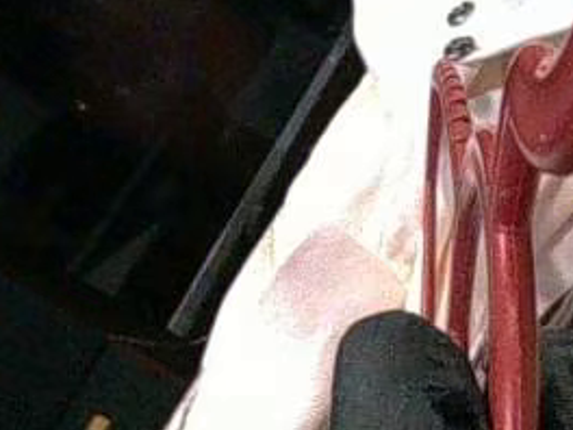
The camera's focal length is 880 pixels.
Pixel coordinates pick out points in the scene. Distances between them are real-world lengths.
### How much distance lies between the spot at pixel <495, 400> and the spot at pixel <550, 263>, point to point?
My estimate is 23.3 centimetres.

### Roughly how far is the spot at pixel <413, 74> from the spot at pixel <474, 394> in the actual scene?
I'd say 24.6 centimetres.

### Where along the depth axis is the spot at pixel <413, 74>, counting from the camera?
It's 31.0 centimetres away.

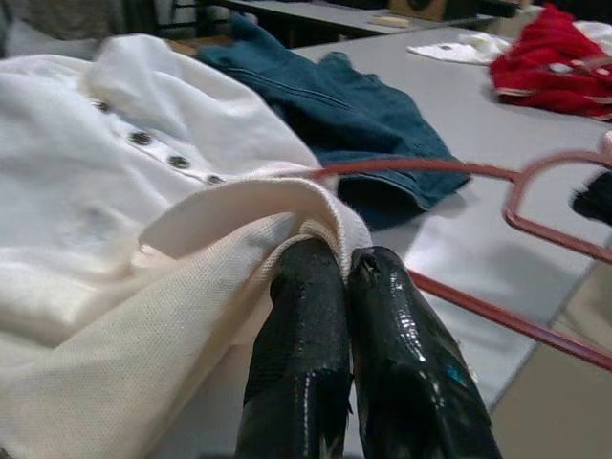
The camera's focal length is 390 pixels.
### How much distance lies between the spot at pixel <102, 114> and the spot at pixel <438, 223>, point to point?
My estimate is 27.3 centimetres.

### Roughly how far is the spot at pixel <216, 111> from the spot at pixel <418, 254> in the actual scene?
I'd say 18.7 centimetres.

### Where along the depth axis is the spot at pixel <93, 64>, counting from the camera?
It's 23.1 centimetres away.

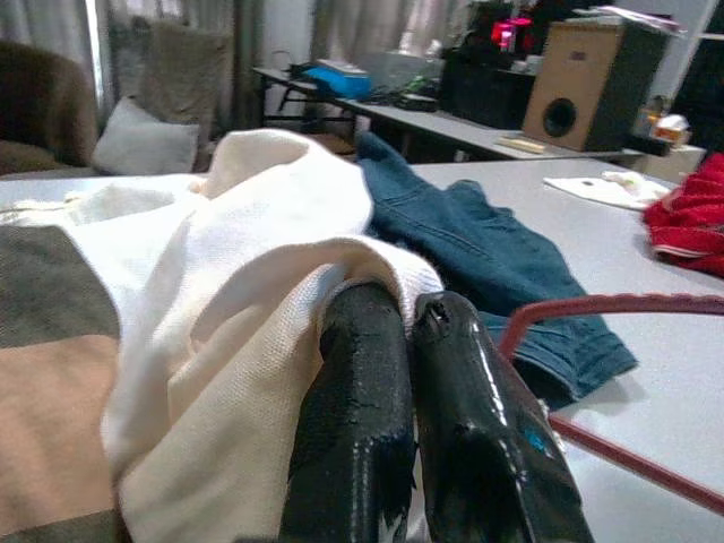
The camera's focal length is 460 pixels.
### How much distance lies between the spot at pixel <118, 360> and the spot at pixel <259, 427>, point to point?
My estimate is 9.6 centimetres.

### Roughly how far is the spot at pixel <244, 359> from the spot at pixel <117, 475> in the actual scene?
I'd say 7.1 centimetres.

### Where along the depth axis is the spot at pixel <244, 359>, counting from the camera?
It's 9.6 centimetres away.

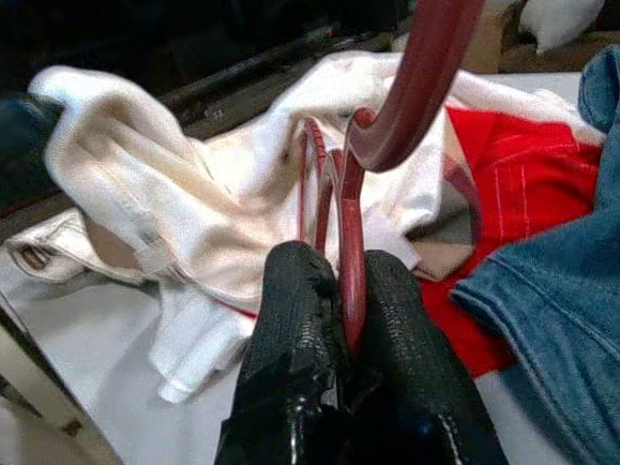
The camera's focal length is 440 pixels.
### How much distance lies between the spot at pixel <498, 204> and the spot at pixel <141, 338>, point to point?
My estimate is 29.1 centimetres.

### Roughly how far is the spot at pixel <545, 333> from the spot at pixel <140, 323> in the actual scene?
I'd say 31.0 centimetres.

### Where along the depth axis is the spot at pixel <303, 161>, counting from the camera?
It's 28.1 centimetres away.

